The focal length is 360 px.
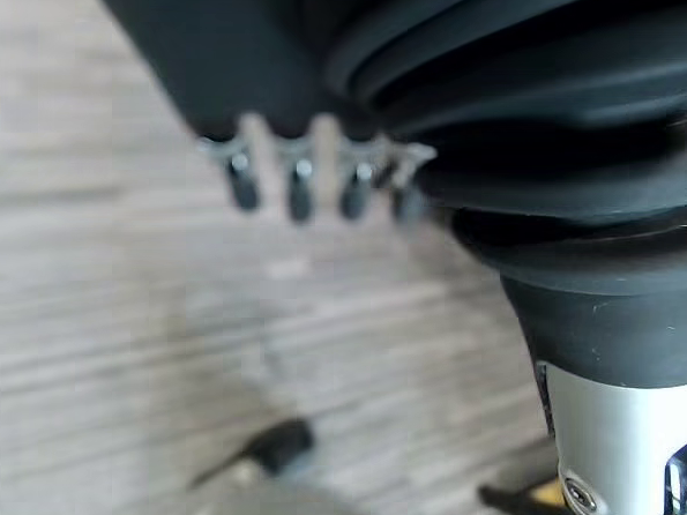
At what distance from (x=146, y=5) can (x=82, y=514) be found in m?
0.575

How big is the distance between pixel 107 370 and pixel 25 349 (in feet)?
0.345

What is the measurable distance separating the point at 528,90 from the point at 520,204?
20 millimetres

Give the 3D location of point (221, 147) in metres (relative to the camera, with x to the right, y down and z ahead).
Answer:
(-0.041, -0.037, 0.125)

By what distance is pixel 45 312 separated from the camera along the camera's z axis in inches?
19.54

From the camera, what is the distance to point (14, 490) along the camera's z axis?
1.361 feet

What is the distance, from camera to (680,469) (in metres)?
0.116

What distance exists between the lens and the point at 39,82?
625 mm

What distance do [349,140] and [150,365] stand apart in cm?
50.4

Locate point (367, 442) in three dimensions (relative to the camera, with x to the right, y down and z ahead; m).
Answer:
(0.037, 0.285, 0.540)

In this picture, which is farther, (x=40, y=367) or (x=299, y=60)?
(x=40, y=367)

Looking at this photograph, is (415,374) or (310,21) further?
(415,374)

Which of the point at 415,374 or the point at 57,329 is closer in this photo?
the point at 57,329

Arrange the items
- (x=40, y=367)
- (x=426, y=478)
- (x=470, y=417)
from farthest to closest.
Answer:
(x=470, y=417) > (x=426, y=478) > (x=40, y=367)

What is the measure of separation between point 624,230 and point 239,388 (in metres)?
0.534

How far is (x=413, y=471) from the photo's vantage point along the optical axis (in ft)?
1.777

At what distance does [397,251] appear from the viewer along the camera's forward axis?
68.8cm

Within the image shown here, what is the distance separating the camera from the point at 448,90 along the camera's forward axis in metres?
0.070

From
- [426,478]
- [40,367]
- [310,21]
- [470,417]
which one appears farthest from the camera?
[470,417]

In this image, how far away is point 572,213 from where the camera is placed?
0.066 m

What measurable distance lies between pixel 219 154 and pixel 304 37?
59 mm

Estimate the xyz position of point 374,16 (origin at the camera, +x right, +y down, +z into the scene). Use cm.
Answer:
(0.5, -4.1, 6.5)

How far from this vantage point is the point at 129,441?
463 millimetres
